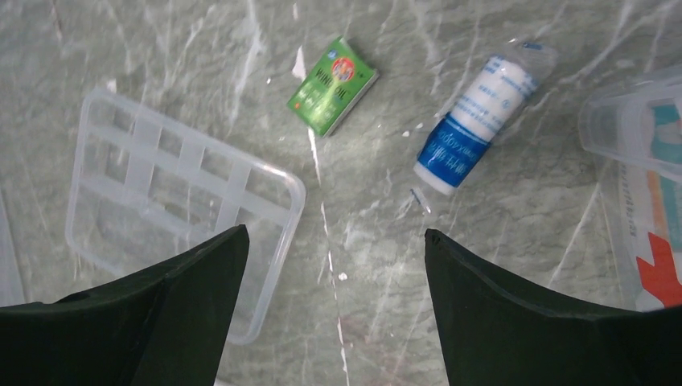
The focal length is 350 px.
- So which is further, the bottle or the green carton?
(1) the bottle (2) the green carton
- 2
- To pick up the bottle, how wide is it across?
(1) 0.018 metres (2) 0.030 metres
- 2
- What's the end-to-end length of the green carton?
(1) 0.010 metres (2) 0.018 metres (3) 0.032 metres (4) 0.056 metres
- 4
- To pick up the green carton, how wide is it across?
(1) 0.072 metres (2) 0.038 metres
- 2
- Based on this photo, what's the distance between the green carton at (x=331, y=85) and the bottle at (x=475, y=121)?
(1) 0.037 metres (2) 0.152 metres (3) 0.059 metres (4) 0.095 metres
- 4
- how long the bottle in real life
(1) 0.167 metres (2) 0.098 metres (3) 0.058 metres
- 2
